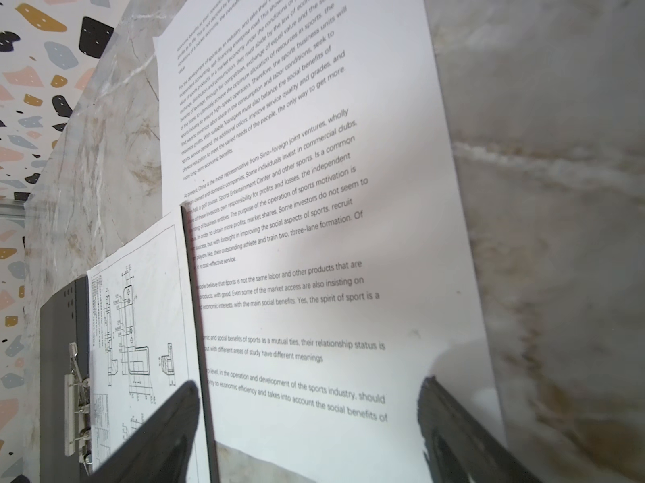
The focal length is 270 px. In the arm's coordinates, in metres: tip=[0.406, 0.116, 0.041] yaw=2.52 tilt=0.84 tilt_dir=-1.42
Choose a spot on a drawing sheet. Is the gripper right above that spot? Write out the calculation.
Drawing sheet: at (142, 316)
Where the gripper would land: (345, 370)
Gap right in the picture ~ -0.194 m
Gap up in the picture ~ 0.001 m
Picture right, in the arm's axes = (cos(yaw), sin(yaw)) = (cos(2.52), sin(2.52)) = (-0.813, 0.582)
Picture up, in the arm's axes = (-sin(yaw), cos(yaw)) = (-0.582, -0.813)
Move = gap right * picture right + gap up * picture up = -0.194 * (-0.813, 0.582) + 0.001 * (-0.582, -0.813) = (0.157, -0.114) m
New position = tip + move = (0.406, 0.116) + (0.157, -0.114) = (0.563, 0.002) m
Length of the move = sqrt(0.157**2 + (-0.114)**2) = 0.194 m
Lined up (within 0.02 m)? 0.194 >= 0.02, so no
